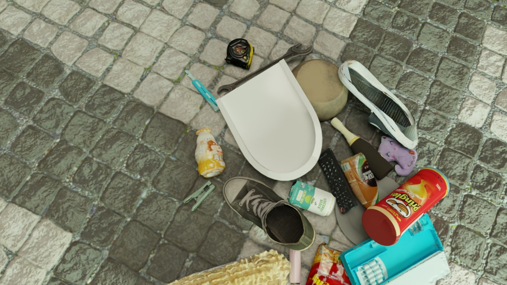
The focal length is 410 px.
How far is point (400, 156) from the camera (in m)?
0.973
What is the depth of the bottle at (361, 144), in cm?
98.6
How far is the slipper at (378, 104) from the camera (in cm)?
100.5
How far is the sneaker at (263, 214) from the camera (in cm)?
87.0
